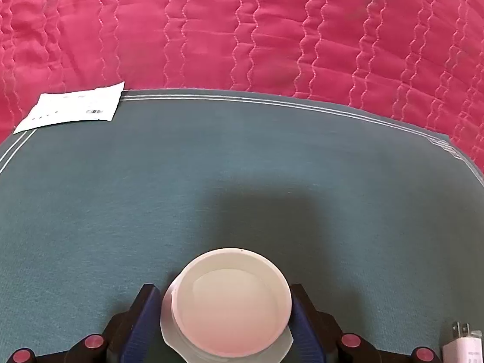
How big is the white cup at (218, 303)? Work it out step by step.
Real size ≈ 4.8 cm
Endpoints: (172, 303), (291, 303)
Size in the image = 291 - 172 = 119 px
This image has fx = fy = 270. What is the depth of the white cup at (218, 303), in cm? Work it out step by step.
Distance = focal length * real size / size in the image = 270 * 4.8 / 119 = 10.9 cm
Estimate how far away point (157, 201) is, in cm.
18.8
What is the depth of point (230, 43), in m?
0.319
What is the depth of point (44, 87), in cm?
32.1
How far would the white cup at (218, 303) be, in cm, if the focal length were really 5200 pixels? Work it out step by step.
Distance = focal length * real size / size in the image = 5200 * 4.8 / 119 = 209.7 cm
